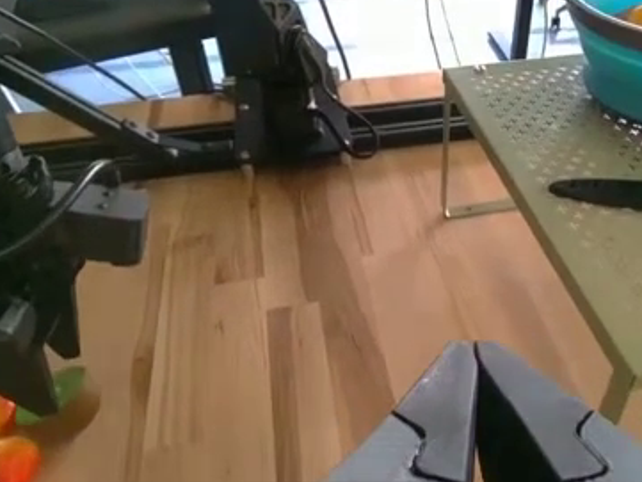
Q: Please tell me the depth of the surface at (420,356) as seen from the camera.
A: 44.1cm
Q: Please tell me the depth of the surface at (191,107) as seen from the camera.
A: 77.9cm
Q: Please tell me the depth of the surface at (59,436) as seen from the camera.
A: 42.8cm
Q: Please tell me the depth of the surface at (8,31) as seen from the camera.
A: 77.8cm
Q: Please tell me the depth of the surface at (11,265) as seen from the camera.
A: 34.8cm
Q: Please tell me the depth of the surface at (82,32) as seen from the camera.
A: 84.4cm
